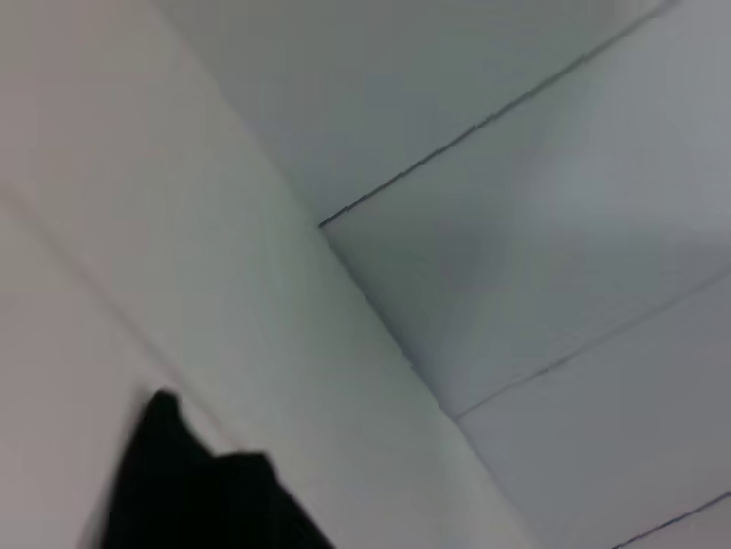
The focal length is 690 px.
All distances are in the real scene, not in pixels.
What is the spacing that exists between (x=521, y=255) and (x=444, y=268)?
109mm

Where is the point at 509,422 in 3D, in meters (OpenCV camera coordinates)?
(0.237, 0.224, 1.089)

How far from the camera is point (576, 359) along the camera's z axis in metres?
1.05

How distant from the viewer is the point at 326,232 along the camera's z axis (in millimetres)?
949

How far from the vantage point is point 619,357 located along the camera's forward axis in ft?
3.45

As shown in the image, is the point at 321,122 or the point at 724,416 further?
the point at 724,416

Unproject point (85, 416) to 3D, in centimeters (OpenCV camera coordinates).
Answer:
(-11.1, 5.6, 28.5)

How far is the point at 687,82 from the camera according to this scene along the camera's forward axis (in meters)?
0.91

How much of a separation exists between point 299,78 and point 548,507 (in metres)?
0.79

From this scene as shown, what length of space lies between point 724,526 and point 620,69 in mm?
749

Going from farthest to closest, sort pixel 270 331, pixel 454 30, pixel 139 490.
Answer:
pixel 454 30, pixel 270 331, pixel 139 490

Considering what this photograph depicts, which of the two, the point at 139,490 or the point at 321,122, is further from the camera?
the point at 321,122

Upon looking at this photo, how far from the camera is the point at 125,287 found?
372 mm

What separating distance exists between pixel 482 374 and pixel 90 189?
763 mm

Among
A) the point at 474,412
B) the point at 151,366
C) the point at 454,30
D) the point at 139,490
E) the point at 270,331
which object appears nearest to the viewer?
the point at 139,490

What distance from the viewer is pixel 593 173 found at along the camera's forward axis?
943 millimetres

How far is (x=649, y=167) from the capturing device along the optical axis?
94.4 cm

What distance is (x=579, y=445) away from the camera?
1.11m

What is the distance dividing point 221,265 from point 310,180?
1.382 feet

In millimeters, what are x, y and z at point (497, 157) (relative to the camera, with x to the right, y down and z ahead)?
(186, -162, 929)

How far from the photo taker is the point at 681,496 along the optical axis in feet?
3.79

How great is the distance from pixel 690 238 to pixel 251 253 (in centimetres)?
67.5
